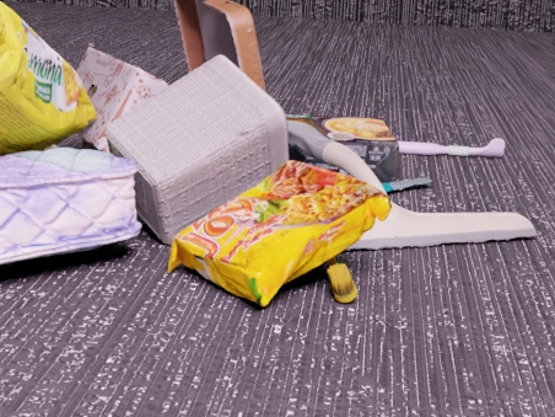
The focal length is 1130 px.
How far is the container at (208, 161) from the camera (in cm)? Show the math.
Endpoints: (138, 213), (283, 110)
Real size ≈ 13.7 cm
Size in pixels = sqrt((283 - 138)^2 + (213 - 110)^2) = 178 px
Distance from the camera = focal length * real size / size in pixels = 1130 * 13.7 / 178 = 87.0 cm
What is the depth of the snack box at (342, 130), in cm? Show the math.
Endpoints: (299, 115), (397, 179)
Real size ≈ 11.9 cm
Size in pixels = sqrt((397 - 299)^2 + (179 - 115)^2) = 117 px
Distance from the camera = focal length * real size / size in pixels = 1130 * 11.9 / 117 = 114.9 cm
